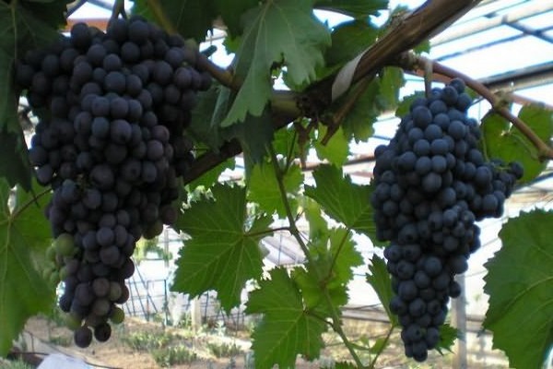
Which one is closer up, the green leaf seen at (219, 246) or the bunch of grapes seen at (110, 155)?
=> the bunch of grapes
The green leaf seen at (219, 246) — how wide is it in reality?
=> 8.6 centimeters
Please estimate the real-world length of the bunch of grapes seen at (110, 155), taking its longest visible dimension.
=> 24.9 centimeters
